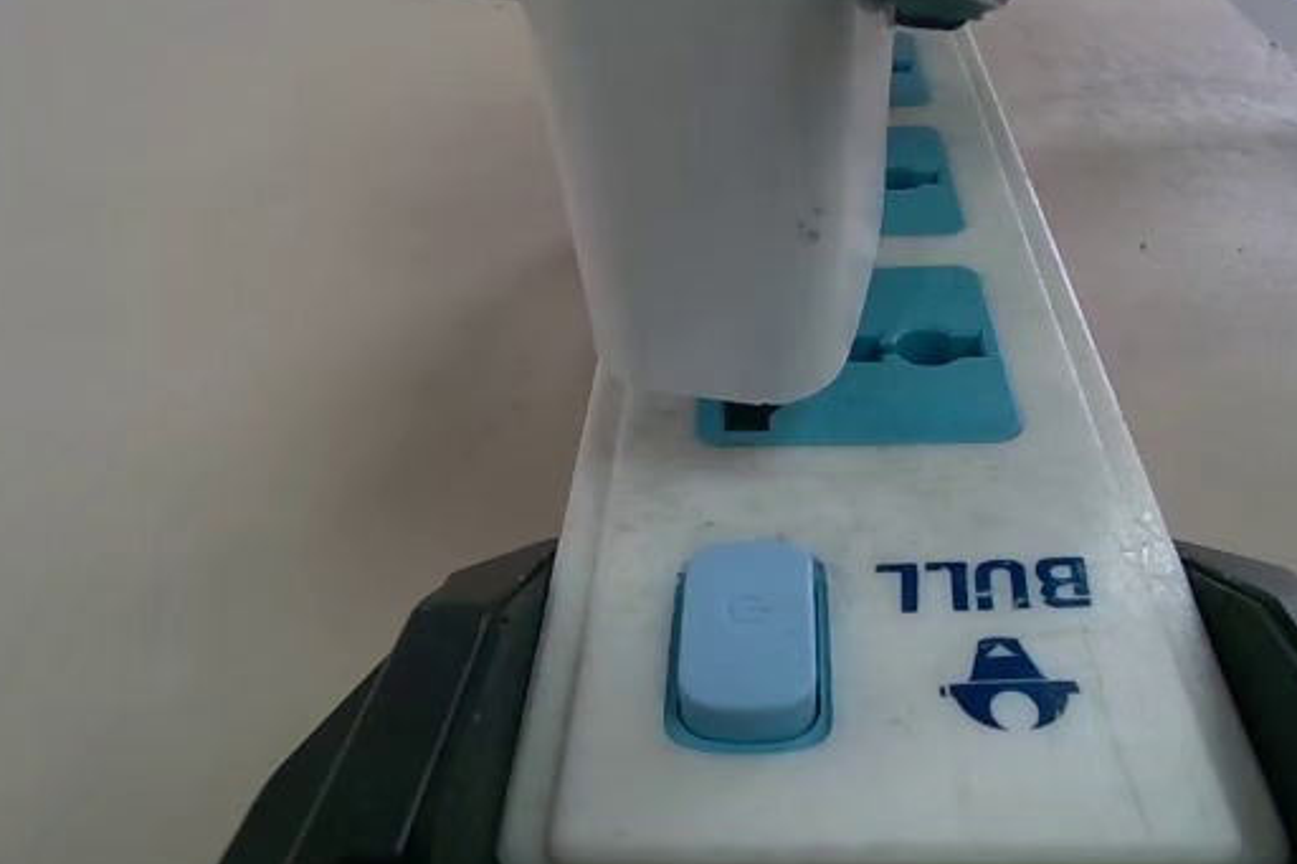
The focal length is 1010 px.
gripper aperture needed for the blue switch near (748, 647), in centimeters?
1.2
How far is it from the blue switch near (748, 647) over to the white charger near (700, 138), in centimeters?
3.8
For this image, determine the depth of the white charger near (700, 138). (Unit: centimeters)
7.2
